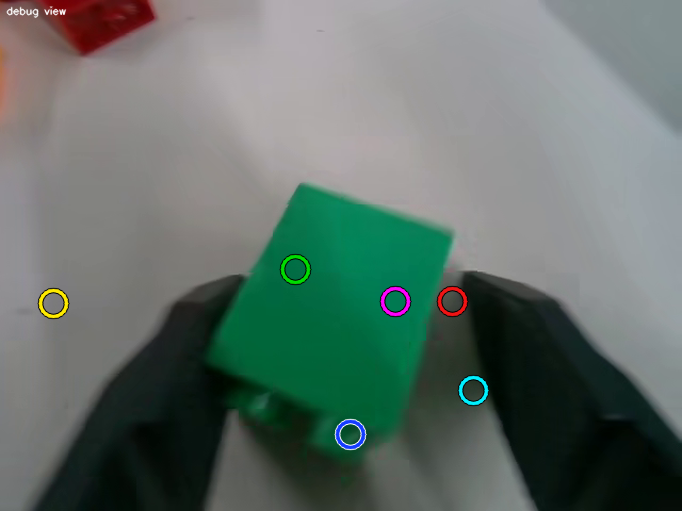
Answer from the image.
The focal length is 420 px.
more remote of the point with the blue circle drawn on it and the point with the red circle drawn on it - the point with the red circle drawn on it
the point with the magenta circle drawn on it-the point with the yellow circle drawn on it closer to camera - the point with the magenta circle drawn on it
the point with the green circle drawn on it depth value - 8.2 centimeters
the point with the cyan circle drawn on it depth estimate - 9.0 centimeters
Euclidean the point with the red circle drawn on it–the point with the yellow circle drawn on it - 10.0 centimeters
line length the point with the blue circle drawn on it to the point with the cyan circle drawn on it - 3.4 centimeters
